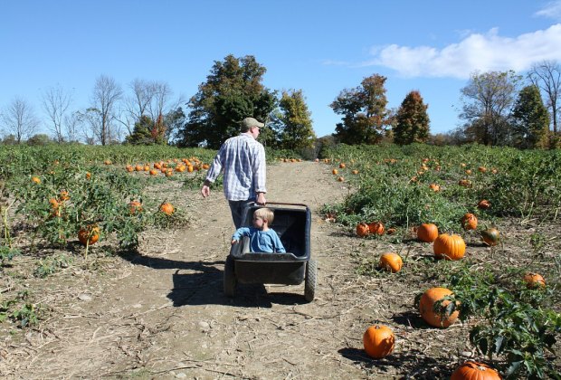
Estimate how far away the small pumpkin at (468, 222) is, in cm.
678.1
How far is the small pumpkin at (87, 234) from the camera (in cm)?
560.9
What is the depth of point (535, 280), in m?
4.094
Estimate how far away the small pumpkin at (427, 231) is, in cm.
629.3
